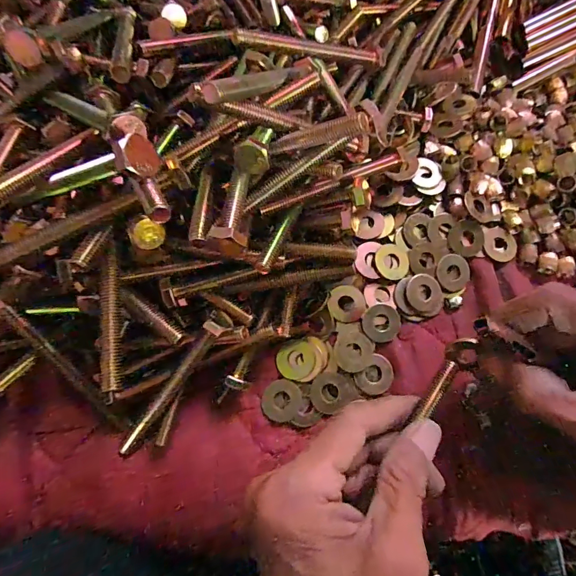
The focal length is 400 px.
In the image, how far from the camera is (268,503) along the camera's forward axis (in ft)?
0.526

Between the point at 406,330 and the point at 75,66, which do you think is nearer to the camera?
the point at 75,66

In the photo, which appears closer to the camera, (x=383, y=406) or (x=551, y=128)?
(x=383, y=406)

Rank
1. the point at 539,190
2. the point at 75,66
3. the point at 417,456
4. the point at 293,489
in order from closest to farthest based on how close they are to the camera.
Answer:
the point at 293,489
the point at 417,456
the point at 75,66
the point at 539,190

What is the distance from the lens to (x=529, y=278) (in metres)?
0.261

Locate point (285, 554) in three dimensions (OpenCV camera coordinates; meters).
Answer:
(0.000, 0.099, 0.156)

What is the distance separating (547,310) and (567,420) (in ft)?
0.157

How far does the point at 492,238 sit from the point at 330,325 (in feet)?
0.421

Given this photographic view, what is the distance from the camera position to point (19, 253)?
0.191 meters

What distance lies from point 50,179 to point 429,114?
236mm

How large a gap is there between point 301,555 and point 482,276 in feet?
0.642

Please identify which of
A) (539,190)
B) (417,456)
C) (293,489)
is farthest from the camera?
(539,190)

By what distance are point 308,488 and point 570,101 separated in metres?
0.327

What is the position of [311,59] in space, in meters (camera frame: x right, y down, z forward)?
(0.015, -0.138, 0.232)

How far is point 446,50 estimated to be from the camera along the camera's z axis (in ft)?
0.950

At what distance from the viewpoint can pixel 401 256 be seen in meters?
0.259

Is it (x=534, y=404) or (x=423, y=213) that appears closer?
(x=534, y=404)

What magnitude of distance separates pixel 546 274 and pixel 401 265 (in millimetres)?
102

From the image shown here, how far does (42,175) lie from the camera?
18.6 centimetres

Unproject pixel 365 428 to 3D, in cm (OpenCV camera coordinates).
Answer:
(3.7, 6.6, 18.9)

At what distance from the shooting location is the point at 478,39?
287mm

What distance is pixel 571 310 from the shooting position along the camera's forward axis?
168 millimetres

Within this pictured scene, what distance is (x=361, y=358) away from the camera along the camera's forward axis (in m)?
0.251
